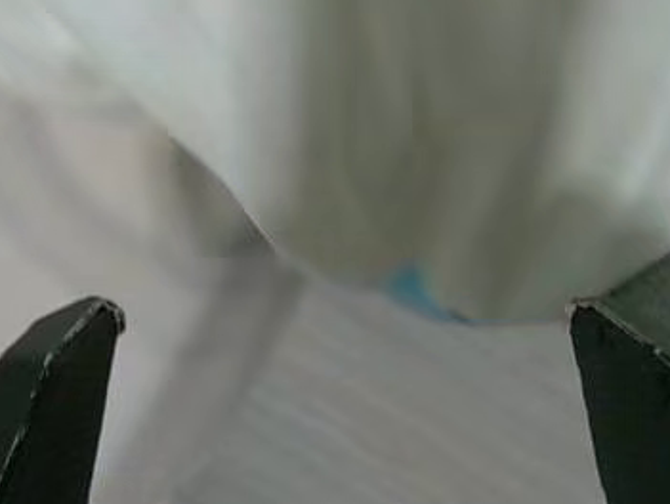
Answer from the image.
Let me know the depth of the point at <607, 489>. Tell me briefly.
Its depth is about 10.4 centimetres.
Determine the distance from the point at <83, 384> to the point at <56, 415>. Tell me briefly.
Estimated: 1.0 centimetres.
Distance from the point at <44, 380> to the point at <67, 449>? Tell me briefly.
Just about 1.1 centimetres.
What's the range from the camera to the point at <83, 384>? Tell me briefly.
About 9.5 centimetres.
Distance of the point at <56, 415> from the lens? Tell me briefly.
I'd say 8.5 centimetres.
